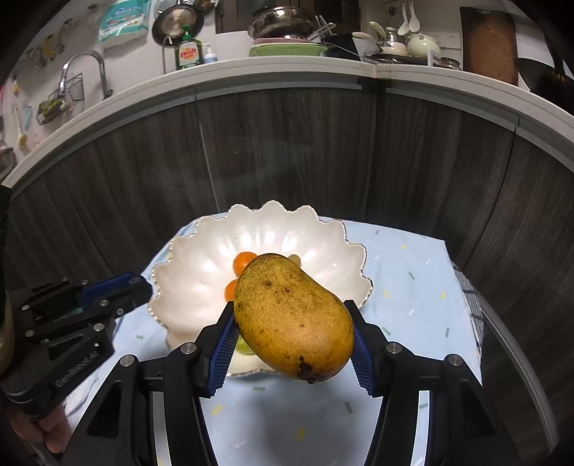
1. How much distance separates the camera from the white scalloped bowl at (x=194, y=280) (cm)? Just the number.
31.1
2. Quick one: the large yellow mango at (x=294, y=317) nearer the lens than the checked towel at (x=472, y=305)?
Yep
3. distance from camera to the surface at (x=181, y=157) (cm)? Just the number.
41.9
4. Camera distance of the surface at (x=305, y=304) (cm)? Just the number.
9.2
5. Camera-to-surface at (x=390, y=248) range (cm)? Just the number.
36.6
